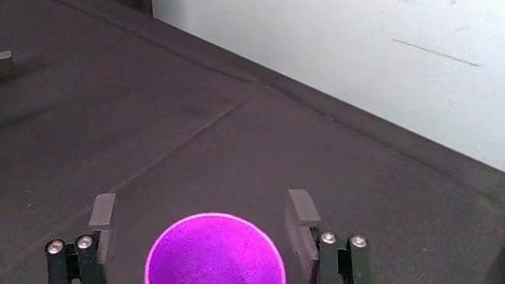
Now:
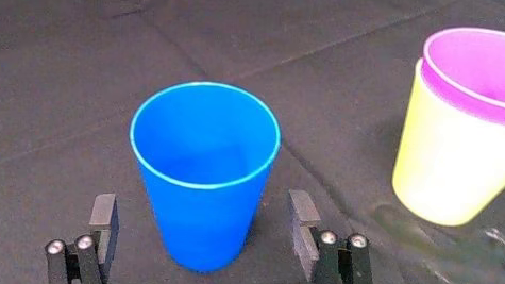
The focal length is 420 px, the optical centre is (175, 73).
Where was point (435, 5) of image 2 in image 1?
[231, 105]
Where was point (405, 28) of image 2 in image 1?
[203, 140]
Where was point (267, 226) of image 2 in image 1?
out of view
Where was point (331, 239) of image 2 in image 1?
on the gripper
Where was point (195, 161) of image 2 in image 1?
out of view
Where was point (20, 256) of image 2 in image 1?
out of view
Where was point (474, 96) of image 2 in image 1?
out of view
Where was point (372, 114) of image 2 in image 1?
hidden
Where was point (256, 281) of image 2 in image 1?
out of view
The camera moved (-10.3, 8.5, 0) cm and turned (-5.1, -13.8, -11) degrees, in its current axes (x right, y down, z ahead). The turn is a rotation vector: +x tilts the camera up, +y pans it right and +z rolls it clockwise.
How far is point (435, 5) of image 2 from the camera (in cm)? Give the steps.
Same point in image 1: (231, 105)
Lens distortion: small
With the camera's turn undone = (231, 105) rotated by (5.1, 13.8, 11) degrees = (334, 89)
Disparity in x = 334 - 435 = -101 px
Pixels from centre = 334 - 175 = 159 px
Depth = (focal length × move right - pixels from centre × move ahead) / disparity = (420 × (-10.3) - 159 × 0) / (-101) = (-4326 - 0) / (-101) = -4326 / (-101) = 42.8 cm
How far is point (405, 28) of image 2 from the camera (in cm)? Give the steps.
Same point in image 1: (203, 140)
Lens distortion: small
With the camera's turn undone = (203, 140) rotated by (5.1, 13.8, 11) degrees = (296, 118)
Disparity in x = 296 - 405 = -109 px
Pixels from centre = 296 - 175 = 121 px
Depth = (focal length × move right - pixels from centre × move ahead) / disparity = (420 × (-10.3) - 121 × 0) / (-109) = (-4326 - 0) / (-109) = -4326 / (-109) = 39.7 cm
